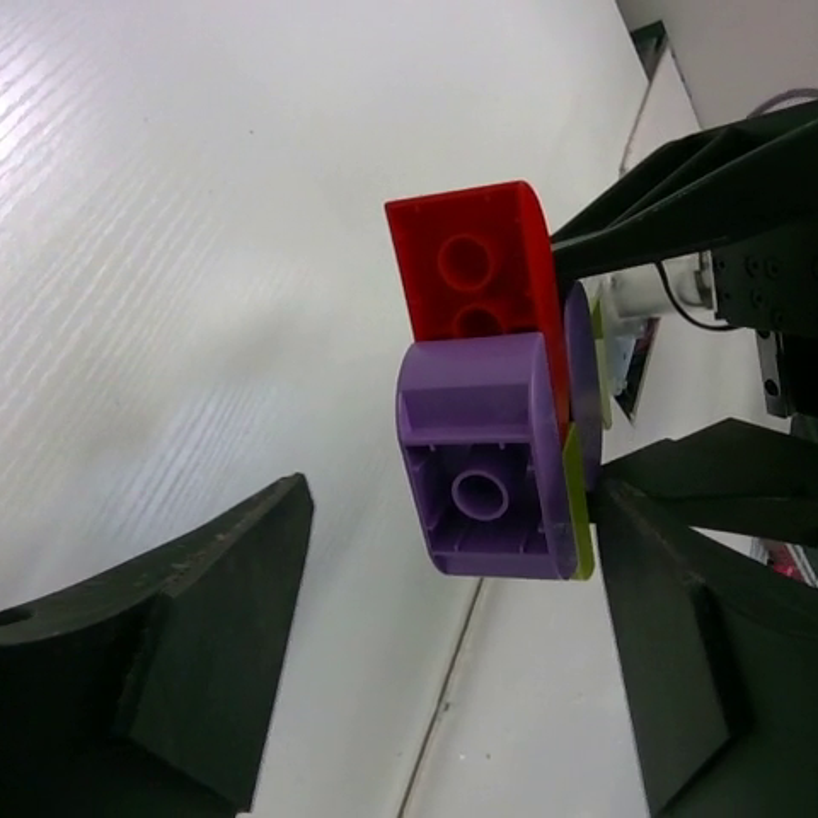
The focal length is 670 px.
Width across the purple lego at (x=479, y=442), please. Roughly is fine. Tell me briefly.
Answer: Approximately 35 mm.
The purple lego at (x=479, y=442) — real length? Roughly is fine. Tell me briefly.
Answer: close to 56 mm
